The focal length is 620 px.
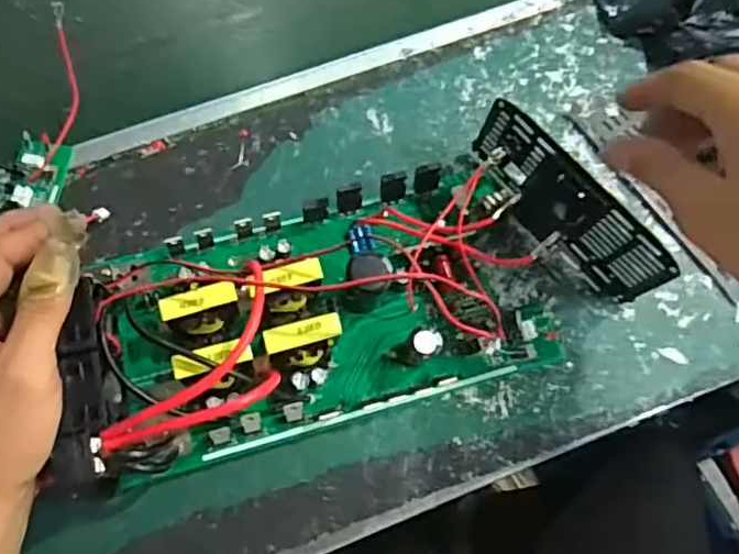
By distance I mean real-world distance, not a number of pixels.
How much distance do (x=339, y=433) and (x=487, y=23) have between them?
302 millimetres

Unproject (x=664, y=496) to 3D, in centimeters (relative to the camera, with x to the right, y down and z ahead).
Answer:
(27.3, 20.5, 61.2)

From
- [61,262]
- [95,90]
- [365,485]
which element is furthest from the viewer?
[95,90]

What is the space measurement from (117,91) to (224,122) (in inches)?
3.21

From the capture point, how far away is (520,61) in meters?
0.440

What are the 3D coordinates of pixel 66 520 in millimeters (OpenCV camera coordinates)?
(-163, 131, 321)

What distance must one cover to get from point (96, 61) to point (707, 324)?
0.431m

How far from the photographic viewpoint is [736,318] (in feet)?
1.300

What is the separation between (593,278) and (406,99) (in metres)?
0.167

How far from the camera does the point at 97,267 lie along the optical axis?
0.351 m

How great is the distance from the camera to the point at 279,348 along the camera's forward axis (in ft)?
1.055

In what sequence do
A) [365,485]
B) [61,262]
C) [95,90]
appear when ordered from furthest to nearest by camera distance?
[95,90]
[365,485]
[61,262]

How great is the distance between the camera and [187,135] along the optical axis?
403 millimetres

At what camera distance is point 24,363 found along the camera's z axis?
0.253 m

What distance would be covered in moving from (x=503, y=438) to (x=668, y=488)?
34.4 centimetres

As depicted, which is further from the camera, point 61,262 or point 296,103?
point 296,103

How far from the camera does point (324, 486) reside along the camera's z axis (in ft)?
1.133

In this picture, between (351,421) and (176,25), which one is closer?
(351,421)

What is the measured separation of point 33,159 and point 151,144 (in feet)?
0.245

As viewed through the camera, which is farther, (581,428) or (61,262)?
(581,428)

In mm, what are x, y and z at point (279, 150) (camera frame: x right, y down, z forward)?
(-60, -84, 404)

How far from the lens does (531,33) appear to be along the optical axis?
449 millimetres

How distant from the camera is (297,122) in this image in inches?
16.18
